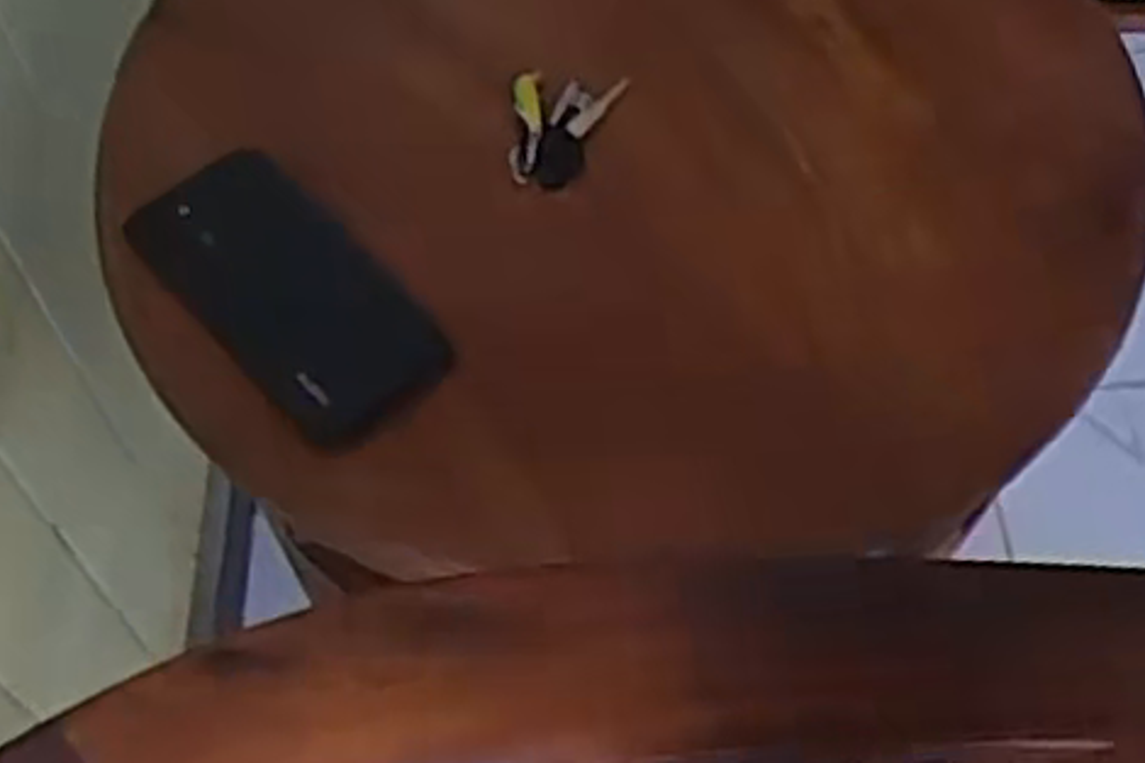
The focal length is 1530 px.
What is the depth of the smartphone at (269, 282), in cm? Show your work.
Edges: (184, 178), (399, 410)
Real size across the view ≈ 14.5 cm
Size in pixels = √((399 − 184)² + (410 − 178)²) = 316 px
Distance = focal length × real size ÷ size in pixels = 1530 × 14.5 ÷ 316 = 70.2 cm
